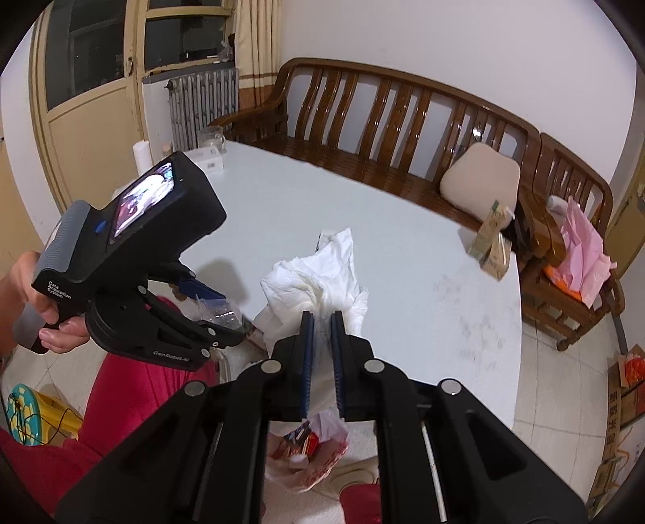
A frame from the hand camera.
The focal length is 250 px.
How far do you reckon point (220, 237) is from the plastic trash bag at (311, 448)? Answer in a sentence.
Answer: A string stretched from point (220, 237) to the plastic trash bag at (311, 448) would measure 612 mm.
depth from camera for point (174, 161)
Answer in a sentence.
Answer: Seen from the camera, point (174, 161) lies at a depth of 122 mm.
What's the distance to the wooden bench at (383, 133) from the camera position? Answer in a sentence.
Answer: Along the camera's viewing axis, the wooden bench at (383, 133) is 1302 mm out.
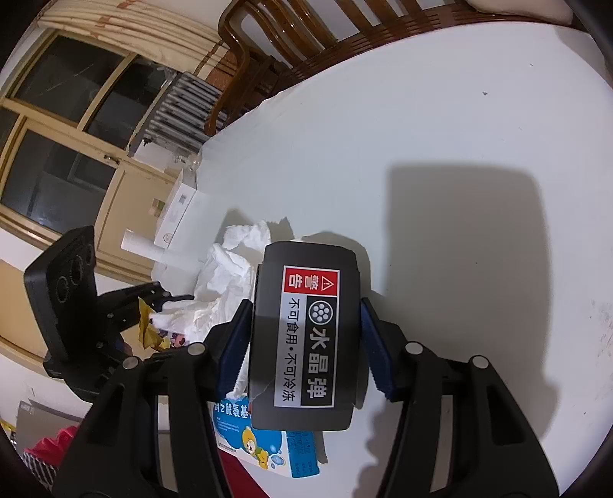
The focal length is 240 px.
How far do you reckon the dark box at (306, 337) is from the table at (440, 134)? Answer in a sentence.
Answer: A string stretched from the dark box at (306, 337) to the table at (440, 134) would measure 143 mm.
depth from camera for point (259, 56)
Answer in a sentence.
Answer: Seen from the camera, point (259, 56) lies at a depth of 1033 mm.
What's the distance to the dark box at (306, 337) from the camera position? Answer in a sentence.
Answer: Along the camera's viewing axis, the dark box at (306, 337) is 107 mm out.
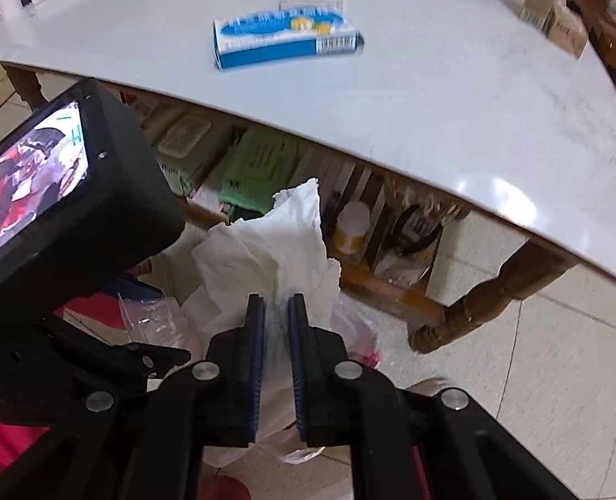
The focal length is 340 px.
How far do you reckon the crumpled white tissue at (270, 248) is from the white tabletop at (417, 86)? Answer in a sentence.
Answer: A string stretched from the crumpled white tissue at (270, 248) to the white tabletop at (417, 86) would measure 182 mm.
depth from camera for point (392, 59)
Answer in a sentence.
Answer: Seen from the camera, point (392, 59) lies at a depth of 246 mm.
What's the distance to the crumpled white tissue at (270, 248) from the camera position? Answer in a sentence.
Answer: Along the camera's viewing axis, the crumpled white tissue at (270, 248) is 138 mm out.
